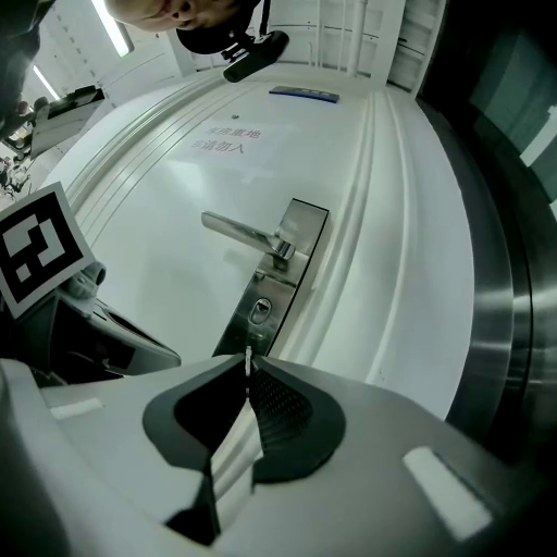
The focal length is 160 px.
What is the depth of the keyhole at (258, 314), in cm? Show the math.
Actual size ≈ 4.0 cm
Opposite edges: (255, 324), (266, 298)
Size in pixels = √((266 − 255)² + (324 − 298)²) = 28 px
Distance from the camera = focal length × actual size ÷ size in pixels = 160 × 4.0 ÷ 28 = 22.9 cm
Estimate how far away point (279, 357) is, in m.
0.21
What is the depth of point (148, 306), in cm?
25.9
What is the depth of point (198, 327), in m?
0.24
